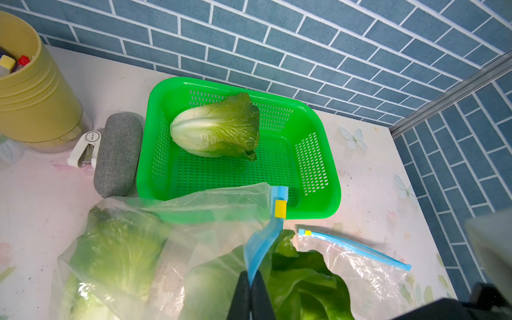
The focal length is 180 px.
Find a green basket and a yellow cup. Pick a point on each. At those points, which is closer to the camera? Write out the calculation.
Green basket: pixel (294, 162), depth ≈ 46.7 cm
Yellow cup: pixel (43, 119), depth ≈ 25.4 cm
Compare the depths: 25.4 < 46.7
Closer to the camera: yellow cup
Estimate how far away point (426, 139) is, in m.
0.630
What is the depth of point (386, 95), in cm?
57.5
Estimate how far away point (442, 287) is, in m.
0.507
